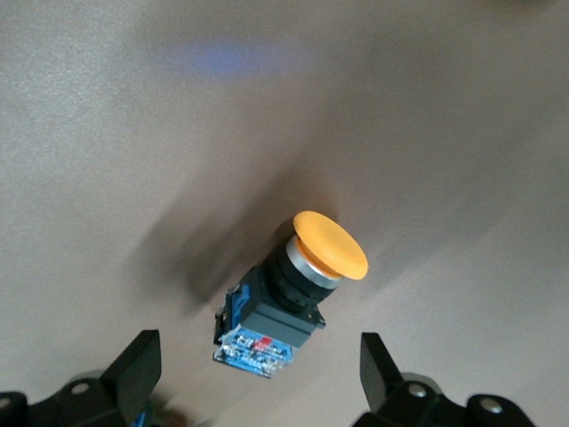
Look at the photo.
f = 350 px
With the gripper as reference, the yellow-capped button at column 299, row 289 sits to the right.
